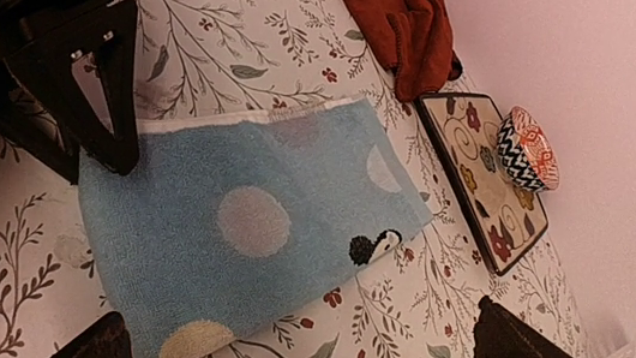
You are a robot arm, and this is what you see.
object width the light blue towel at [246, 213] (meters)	0.122
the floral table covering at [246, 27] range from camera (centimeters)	33.6
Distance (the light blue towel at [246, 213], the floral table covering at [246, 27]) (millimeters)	171
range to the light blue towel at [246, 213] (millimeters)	231
